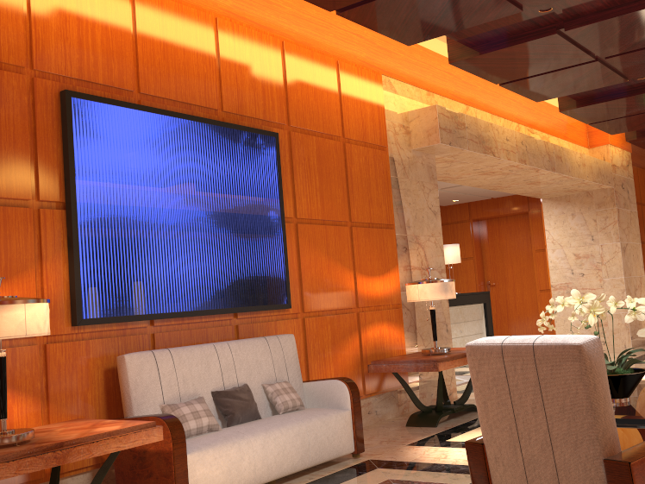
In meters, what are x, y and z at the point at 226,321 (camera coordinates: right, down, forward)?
(-0.72, 0.59, 5.73)

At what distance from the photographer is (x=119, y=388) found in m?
4.90

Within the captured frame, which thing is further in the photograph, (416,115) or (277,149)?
(416,115)

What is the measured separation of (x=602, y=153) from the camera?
13052mm

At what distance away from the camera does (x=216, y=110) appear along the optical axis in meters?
5.90

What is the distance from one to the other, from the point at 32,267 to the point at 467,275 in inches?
491

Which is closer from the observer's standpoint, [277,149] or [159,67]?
[159,67]

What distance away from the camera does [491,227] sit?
16.1 meters

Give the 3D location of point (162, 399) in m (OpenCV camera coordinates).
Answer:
(-0.99, 0.97, 4.76)

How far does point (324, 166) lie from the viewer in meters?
6.89

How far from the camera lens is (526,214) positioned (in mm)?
15635

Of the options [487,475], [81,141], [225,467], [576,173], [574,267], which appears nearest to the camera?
[487,475]

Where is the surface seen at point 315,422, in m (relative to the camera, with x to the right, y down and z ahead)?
(-0.05, 1.23, 5.24)

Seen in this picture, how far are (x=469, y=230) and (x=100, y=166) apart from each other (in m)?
12.0

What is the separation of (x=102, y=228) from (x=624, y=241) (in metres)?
10.5

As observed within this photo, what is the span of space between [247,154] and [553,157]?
6.10 metres

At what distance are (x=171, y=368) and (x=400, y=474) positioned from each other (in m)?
1.63

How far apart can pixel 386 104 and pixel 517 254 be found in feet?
28.4

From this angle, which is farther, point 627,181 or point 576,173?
point 627,181

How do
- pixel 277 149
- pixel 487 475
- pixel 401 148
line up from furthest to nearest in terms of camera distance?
pixel 401 148 > pixel 277 149 > pixel 487 475

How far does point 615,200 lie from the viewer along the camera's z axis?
12.9 m

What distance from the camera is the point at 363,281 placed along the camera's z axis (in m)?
7.17

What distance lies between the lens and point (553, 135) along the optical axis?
465 inches
